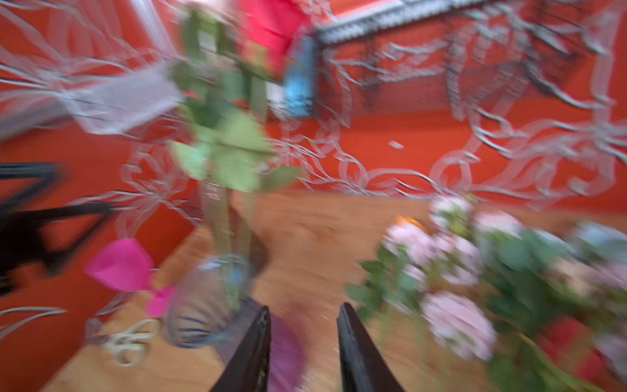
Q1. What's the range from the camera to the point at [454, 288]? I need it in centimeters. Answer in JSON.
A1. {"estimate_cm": 38}

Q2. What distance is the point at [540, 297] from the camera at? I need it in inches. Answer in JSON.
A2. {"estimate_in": 12}

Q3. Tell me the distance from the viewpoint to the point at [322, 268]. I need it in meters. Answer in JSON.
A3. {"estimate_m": 0.49}

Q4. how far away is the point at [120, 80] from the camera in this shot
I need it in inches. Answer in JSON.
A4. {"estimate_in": 18}

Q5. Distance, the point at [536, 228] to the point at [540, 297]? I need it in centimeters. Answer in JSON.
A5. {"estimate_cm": 18}

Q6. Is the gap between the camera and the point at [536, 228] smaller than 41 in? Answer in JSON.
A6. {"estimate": true}

